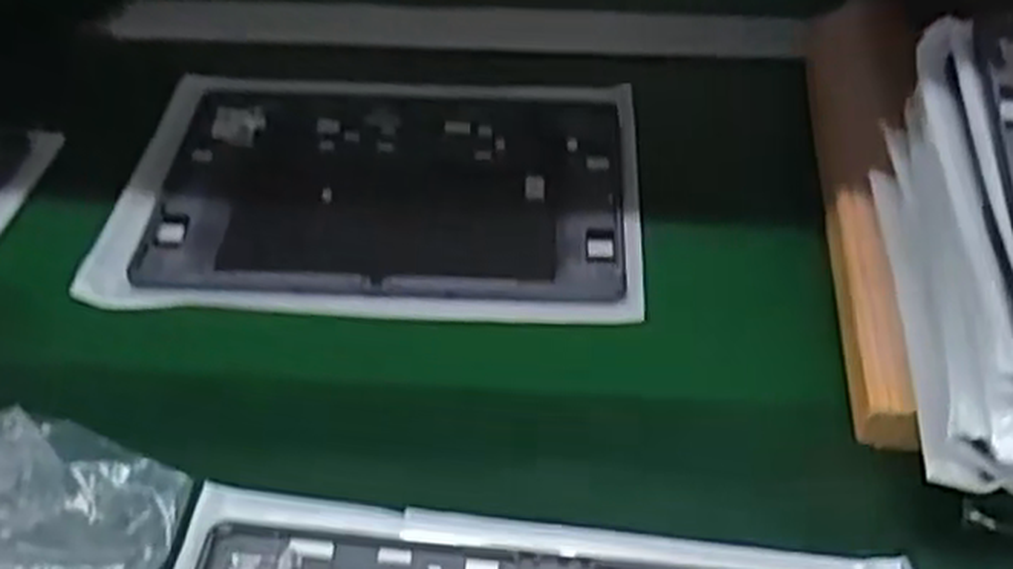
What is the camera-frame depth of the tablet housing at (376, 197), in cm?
58.2
